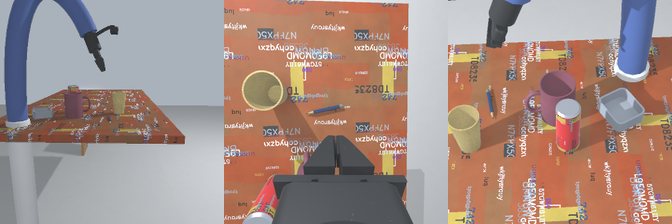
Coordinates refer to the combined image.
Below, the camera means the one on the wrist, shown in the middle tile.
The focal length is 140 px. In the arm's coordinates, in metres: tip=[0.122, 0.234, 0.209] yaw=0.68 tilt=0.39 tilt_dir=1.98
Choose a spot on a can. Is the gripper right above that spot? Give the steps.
Can: at (264, 205)
Going straight down, the gripper lands at: (322, 119)
Error right in the image ≈ -0.113 m
Error up in the image ≈ -0.133 m
Image right, in the arm's axes = (cos(yaw), sin(yaw)) = (cos(0.68), sin(0.68)) = (0.778, 0.629)
Image up, in the arm's axes = (-sin(yaw), cos(yaw)) = (-0.629, 0.778)
Move = error right * image right + error up * image up = -0.113 * (0.778, 0.629) + (-0.133) * (-0.629, 0.778) = (-0.004, -0.175) m
Target = tip + move = (0.122, 0.234) + (-0.004, -0.175) = (0.118, 0.059) m
Length of the move = sqrt((-0.004)^2 + (-0.175)^2) = 0.175 m
Lined up (within 0.02 m)? 0.175 >= 0.02, so no
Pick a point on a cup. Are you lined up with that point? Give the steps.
Cup: at (264, 90)
Going straight down, the gripper lands at: (322, 119)
Error right in the image ≈ -0.133 m
Error up in the image ≈ 0.072 m
Image right, in the arm's axes = (cos(yaw), sin(yaw)) = (cos(0.68), sin(0.68)) = (0.778, 0.629)
Image up, in the arm's axes = (-sin(yaw), cos(yaw)) = (-0.629, 0.778)
Move = error right * image right + error up * image up = -0.133 * (0.778, 0.629) + 0.072 * (-0.629, 0.778) = (-0.149, -0.028) m
Target = tip + move = (0.122, 0.234) + (-0.149, -0.028) = (-0.027, 0.206) m
Length of the move = sqrt((-0.149)^2 + (-0.028)^2) = 0.152 m
Lined up (within 0.02 m)? 0.152 >= 0.02, so no
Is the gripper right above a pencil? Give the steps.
Pencil: at (326, 109)
Going straight down, the gripper lands at: (322, 119)
Error right in the image ≈ 0.008 m
Error up in the image ≈ 0.026 m
Image right, in the arm's axes = (cos(yaw), sin(yaw)) = (cos(0.68), sin(0.68)) = (0.778, 0.629)
Image up, in the arm's axes = (-sin(yaw), cos(yaw)) = (-0.629, 0.778)
Move = error right * image right + error up * image up = 0.008 * (0.778, 0.629) + 0.026 * (-0.629, 0.778) = (-0.010, 0.025) m
Target = tip + move = (0.122, 0.234) + (-0.010, 0.025) = (0.112, 0.259) m
Length of the move = sqrt((-0.010)^2 + 0.025^2) = 0.027 m
Lined up (within 0.02 m)? 0.027 >= 0.02, so no
